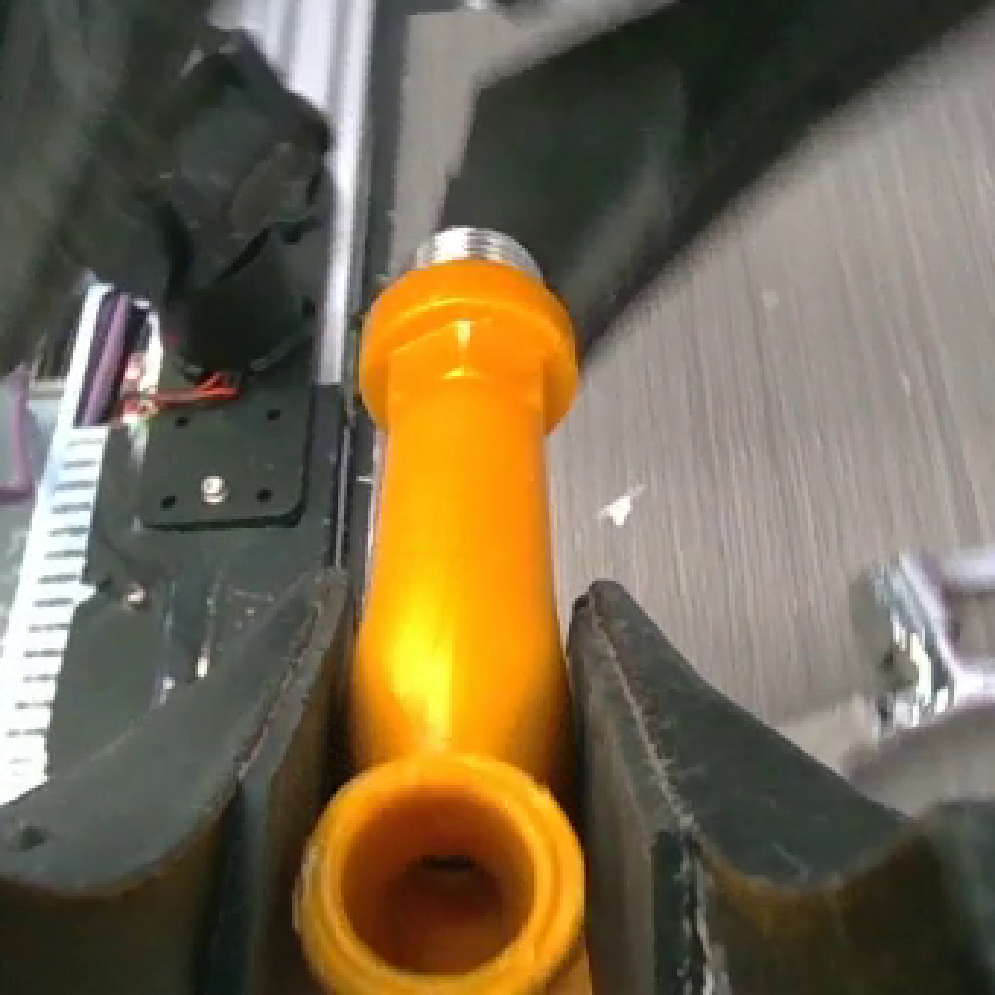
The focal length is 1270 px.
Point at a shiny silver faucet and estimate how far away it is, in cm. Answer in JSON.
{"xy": [941, 684], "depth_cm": 42.2}
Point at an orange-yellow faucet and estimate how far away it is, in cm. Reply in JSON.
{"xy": [442, 870], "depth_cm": 10.5}
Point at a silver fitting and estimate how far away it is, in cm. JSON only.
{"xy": [459, 243], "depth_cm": 16.5}
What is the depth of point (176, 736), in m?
0.095
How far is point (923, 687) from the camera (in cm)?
42.5
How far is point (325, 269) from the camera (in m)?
0.579
